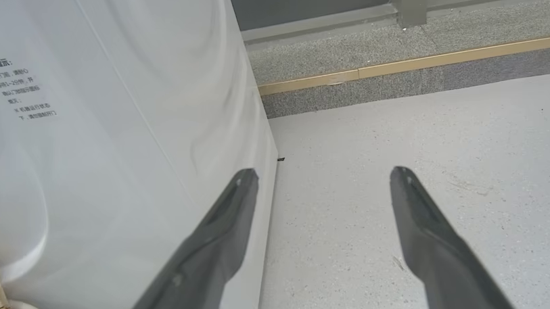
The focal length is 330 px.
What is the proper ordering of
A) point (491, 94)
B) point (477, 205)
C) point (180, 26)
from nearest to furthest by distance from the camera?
point (180, 26) → point (477, 205) → point (491, 94)

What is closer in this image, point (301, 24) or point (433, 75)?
point (433, 75)

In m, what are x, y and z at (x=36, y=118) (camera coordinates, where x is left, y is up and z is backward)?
(0.178, 0.028, -0.271)

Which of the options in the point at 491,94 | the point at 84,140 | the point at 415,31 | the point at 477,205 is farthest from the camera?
the point at 415,31

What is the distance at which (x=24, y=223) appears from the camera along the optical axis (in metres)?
0.39

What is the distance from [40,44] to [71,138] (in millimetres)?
75

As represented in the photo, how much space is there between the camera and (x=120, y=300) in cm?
44.3

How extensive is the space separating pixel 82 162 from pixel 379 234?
0.50 m

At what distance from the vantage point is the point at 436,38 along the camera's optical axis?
924 mm

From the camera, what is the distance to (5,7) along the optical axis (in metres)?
0.22

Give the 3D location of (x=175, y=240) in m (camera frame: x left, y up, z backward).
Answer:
(0.099, -0.086, -0.362)

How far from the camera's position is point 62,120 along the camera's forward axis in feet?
0.88

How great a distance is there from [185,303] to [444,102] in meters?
0.96

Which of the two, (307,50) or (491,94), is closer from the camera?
(491,94)

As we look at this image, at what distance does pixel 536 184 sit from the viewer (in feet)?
1.95

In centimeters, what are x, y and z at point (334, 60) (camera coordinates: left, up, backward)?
(-17.5, 28.1, -96.6)

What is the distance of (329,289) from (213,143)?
31.2cm

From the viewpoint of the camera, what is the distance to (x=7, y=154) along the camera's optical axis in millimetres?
325

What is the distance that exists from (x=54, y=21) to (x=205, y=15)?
0.28m

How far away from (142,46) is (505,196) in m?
0.66

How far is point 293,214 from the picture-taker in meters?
0.71

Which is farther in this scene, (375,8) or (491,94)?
(375,8)

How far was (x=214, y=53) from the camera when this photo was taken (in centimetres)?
51.2
